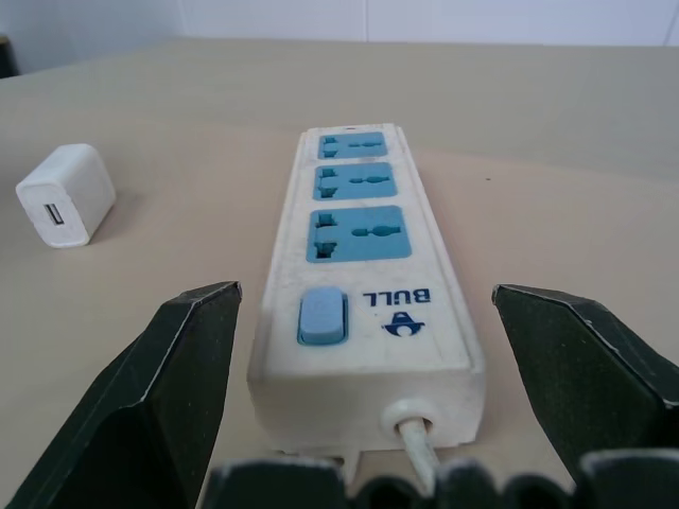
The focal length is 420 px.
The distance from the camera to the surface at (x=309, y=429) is 106 millimeters.
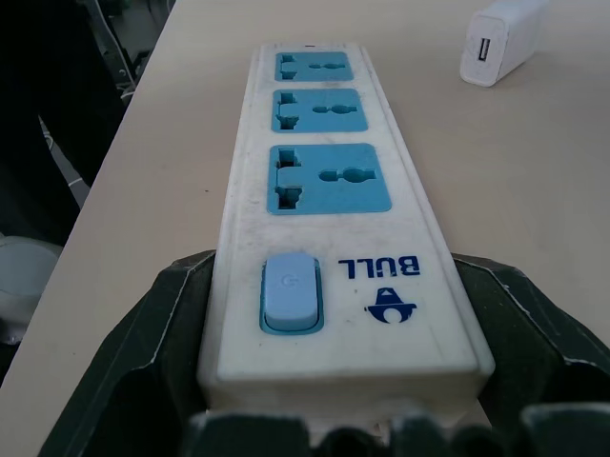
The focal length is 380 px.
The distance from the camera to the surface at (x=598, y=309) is 111 millimeters.
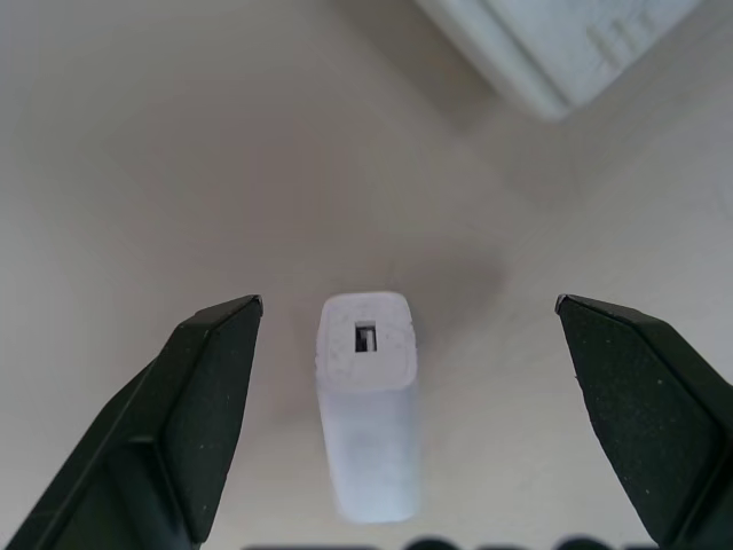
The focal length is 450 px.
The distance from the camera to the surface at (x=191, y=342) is 72 millimeters.
